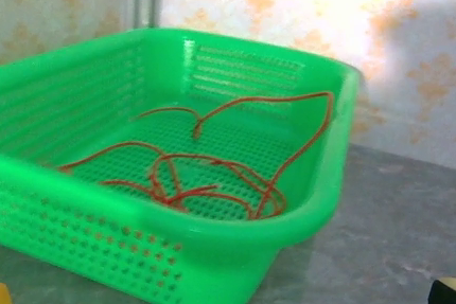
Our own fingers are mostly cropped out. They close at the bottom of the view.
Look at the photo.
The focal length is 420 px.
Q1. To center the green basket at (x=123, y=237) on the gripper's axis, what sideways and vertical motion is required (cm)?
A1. left 5.0 centimetres, then down 6.7 centimetres

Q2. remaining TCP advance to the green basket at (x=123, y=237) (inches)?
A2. roughly 4.2 inches

